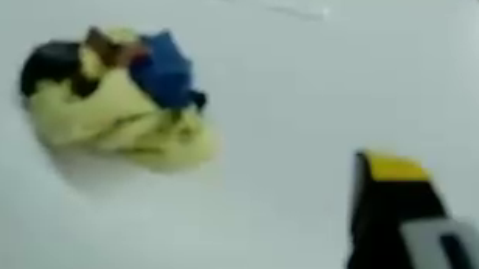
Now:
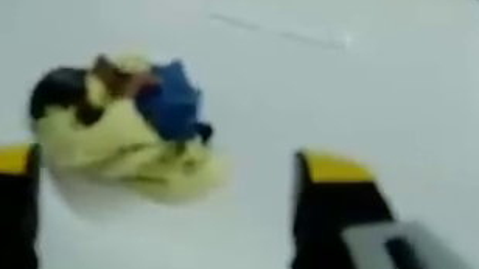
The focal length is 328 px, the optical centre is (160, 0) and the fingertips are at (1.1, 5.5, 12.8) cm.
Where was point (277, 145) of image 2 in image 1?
[268, 114]
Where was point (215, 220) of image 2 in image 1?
[214, 187]
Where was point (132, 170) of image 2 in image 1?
[130, 141]
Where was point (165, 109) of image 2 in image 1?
[158, 78]
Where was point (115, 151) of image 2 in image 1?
[112, 123]
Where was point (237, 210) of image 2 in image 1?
[234, 177]
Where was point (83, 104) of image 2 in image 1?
[78, 77]
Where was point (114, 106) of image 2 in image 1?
[109, 77]
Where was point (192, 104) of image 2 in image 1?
[184, 73]
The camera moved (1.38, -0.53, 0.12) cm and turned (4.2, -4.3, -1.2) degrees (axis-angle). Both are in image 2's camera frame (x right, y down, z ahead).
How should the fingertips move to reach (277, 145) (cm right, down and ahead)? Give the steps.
In image 1: (268, 114)
Lens distortion: too large to triangulate
Depth ≈ 29.7 cm
Right of the camera ≈ 12.0 cm
Down from the camera ≈ 14.8 cm
Offset = (right, down, depth) − fingertips = (12.0, 14.8, 29.7) − (1.1, 5.5, 12.8) = (10.9, 9.3, 16.9) cm
Between the fingers? no
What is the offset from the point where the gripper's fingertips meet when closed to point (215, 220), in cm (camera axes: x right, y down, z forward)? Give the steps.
In image 1: (214, 187)
Lens distortion: too large to triangulate
Depth ≈ 21.7 cm
Right of the camera ≈ 4.4 cm
Down from the camera ≈ 17.6 cm
Offset = (right, down, depth) − fingertips = (4.4, 17.6, 21.7) − (1.1, 5.5, 12.8) = (3.3, 12.1, 8.9) cm
Between the fingers? no
